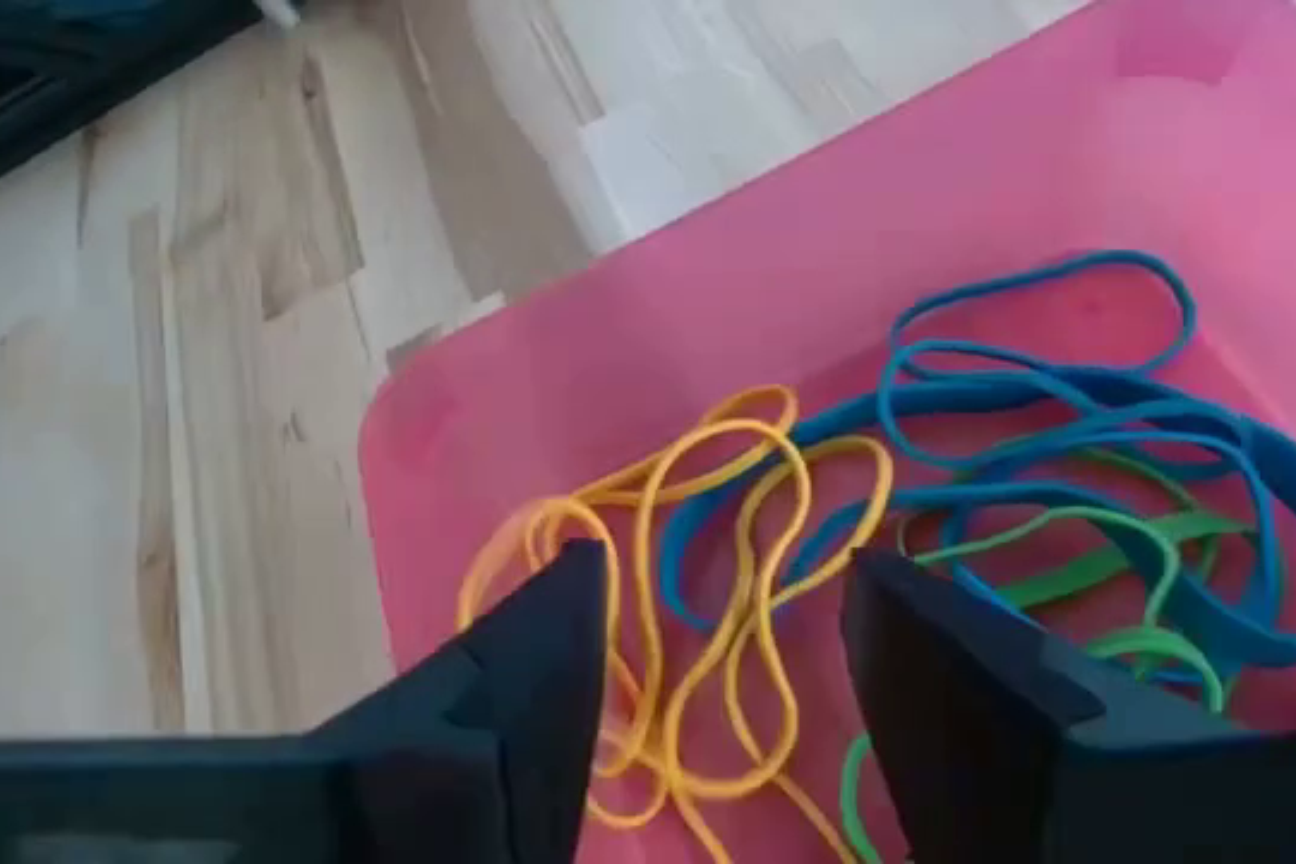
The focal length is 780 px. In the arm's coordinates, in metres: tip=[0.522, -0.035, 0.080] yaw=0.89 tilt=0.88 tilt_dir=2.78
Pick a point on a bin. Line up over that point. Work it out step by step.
Bin: at (478, 382)
Going straight down, the gripper lands at: (830, 663)
Offset right in the image ≈ -0.064 m
Offset up in the image ≈ 0.056 m
Image right, in the arm's axes = (cos(yaw), sin(yaw)) = (cos(0.89), sin(0.89)) = (0.629, 0.777)
Image up, in the arm's axes = (-sin(yaw), cos(yaw)) = (-0.777, 0.629)
Move = offset right × image right + offset up × image up = -0.064 × (0.629, 0.777) + 0.056 × (-0.777, 0.629) = (-0.084, -0.015) m
Goal = tip + move = (0.522, -0.035) + (-0.084, -0.015) = (0.438, -0.050) m
Length of the move = √((-0.084)² + (-0.015)²) = 0.085 m
Lined up to begin with (within 0.02 m)? 0.085 ≥ 0.02, so no
